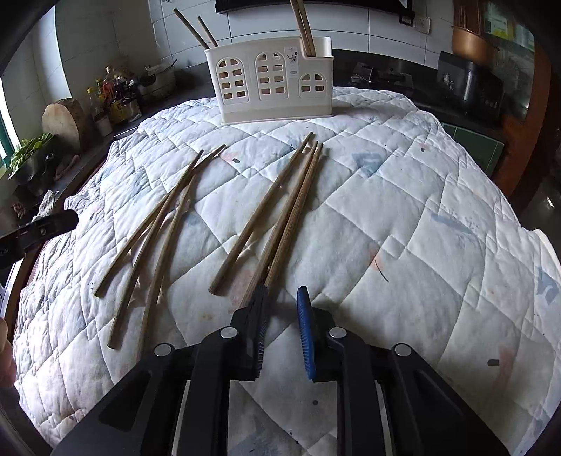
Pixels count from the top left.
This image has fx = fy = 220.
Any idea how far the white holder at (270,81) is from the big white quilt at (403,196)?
251 mm
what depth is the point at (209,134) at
307 mm
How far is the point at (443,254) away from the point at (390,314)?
76 mm
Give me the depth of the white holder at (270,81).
263 mm
